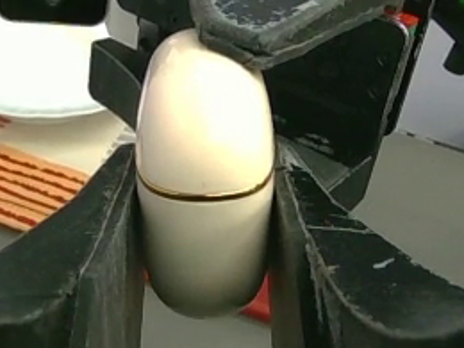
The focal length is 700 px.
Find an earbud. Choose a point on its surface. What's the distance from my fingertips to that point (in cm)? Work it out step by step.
Where the fingertips would meet: pixel (206, 162), depth ≈ 14.9 cm
Earbud: pixel (206, 138), depth ≈ 10.3 cm
Ahead = object depth - fingertip depth = 10.3 - 14.9 = -4.6 cm
Right of the fingertips ≈ 0.0 cm
Down from the fingertips ≈ -0.9 cm
Straight-line distance = √(ahead² + right² + down²) = √((-4.6)² + 0.0² + (-0.9)²) = 4.7 cm
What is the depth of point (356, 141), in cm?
19.5
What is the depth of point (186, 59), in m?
0.12
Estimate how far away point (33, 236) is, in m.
0.10
